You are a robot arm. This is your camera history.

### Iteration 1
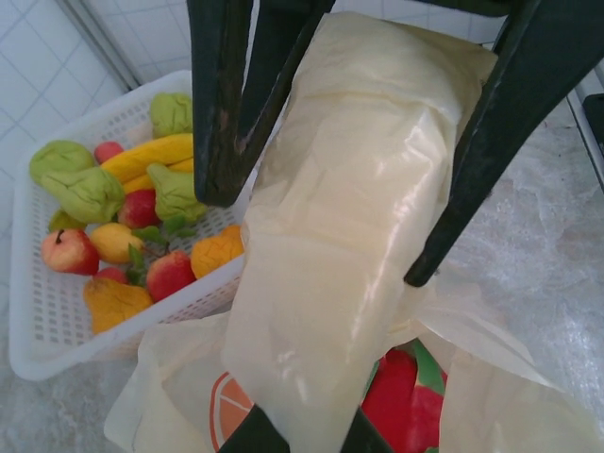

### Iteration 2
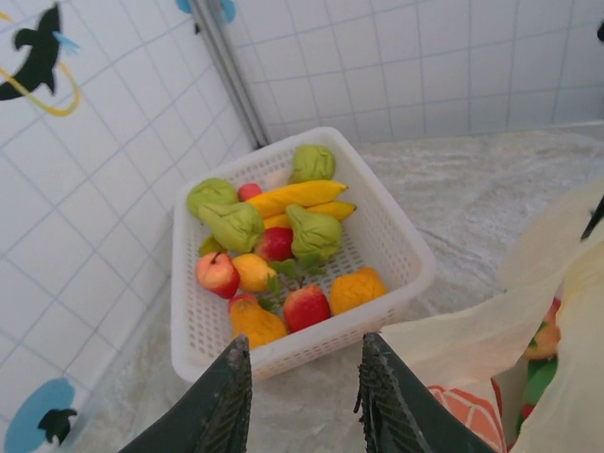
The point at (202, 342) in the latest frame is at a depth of 38.8 cm.
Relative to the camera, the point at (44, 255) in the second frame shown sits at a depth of 44.9 cm.
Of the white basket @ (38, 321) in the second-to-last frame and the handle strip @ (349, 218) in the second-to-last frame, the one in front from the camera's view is the handle strip.
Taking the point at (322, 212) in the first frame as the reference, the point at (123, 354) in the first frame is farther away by 31.2 cm.
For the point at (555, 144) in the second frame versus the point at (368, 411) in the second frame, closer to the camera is the point at (368, 411) in the second frame.
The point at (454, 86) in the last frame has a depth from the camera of 65.4 cm.
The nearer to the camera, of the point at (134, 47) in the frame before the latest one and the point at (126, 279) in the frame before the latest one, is the point at (126, 279) in the frame before the latest one.
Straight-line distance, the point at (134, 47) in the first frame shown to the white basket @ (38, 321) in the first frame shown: 56.2 cm.
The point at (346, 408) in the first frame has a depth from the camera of 6.0 cm.
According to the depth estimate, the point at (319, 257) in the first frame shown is 6.5 cm from the camera.
